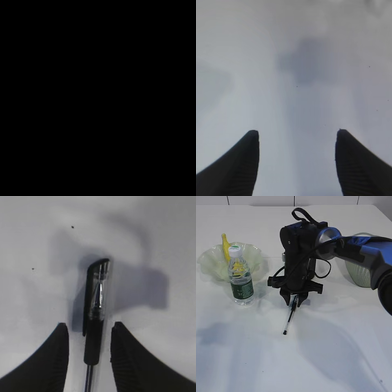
Ranking the pen at (x=96, y=306) and the point at (x=58, y=369) by depth, the farther comes out as the pen at (x=96, y=306).
In camera coordinates, the point at (x=55, y=315) has a depth of 0.132 m.
The actual distance between the pen at (x=96, y=306) and the point at (x=58, y=369) is close to 0.046 m.
In this image, the depth of the point at (x=131, y=247) is roughly 0.119 m.
From where the picture was taken, the point at (x=85, y=248) is about 0.120 m away.
